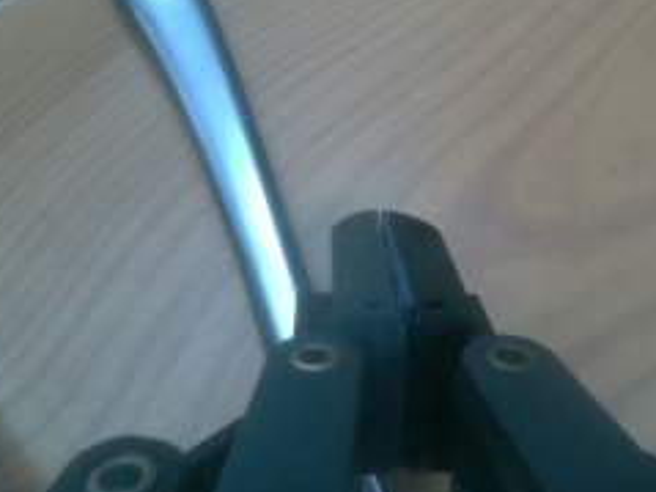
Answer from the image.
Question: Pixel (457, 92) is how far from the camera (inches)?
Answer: 5.2

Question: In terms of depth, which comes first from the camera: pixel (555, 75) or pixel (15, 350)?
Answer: pixel (15, 350)

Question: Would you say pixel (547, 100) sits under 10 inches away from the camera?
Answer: yes

